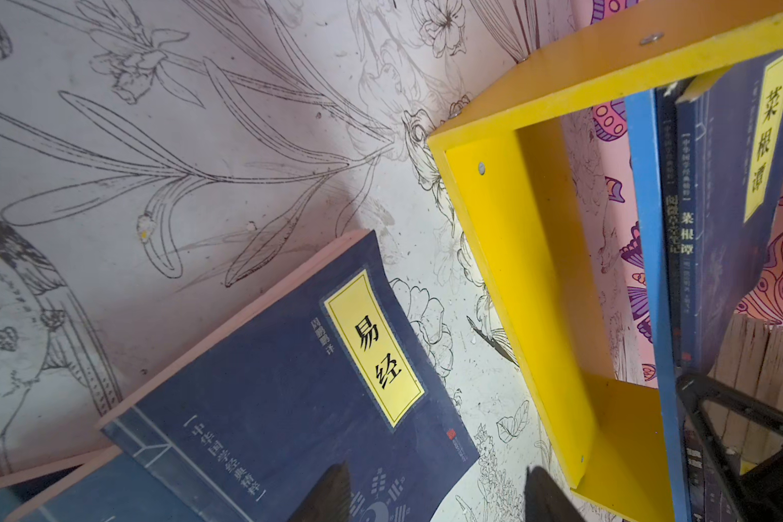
<question>I want to know the distance between the gripper fingertips and the navy book @ 740,103. Answer in m. Roughly is fine. Return JSON.</question>
<answer>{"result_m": 0.23}</answer>
